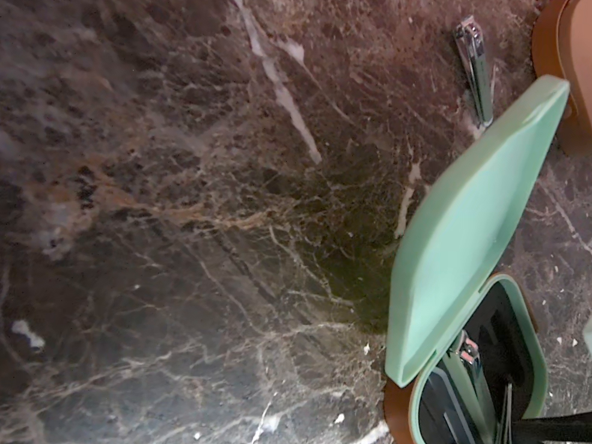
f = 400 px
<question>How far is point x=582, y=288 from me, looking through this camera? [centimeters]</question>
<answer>29.8 centimeters.</answer>
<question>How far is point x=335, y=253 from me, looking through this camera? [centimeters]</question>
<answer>18.0 centimeters.</answer>
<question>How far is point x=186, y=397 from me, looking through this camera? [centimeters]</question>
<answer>15.0 centimeters.</answer>
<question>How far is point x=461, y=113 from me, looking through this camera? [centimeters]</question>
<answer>22.2 centimeters.</answer>
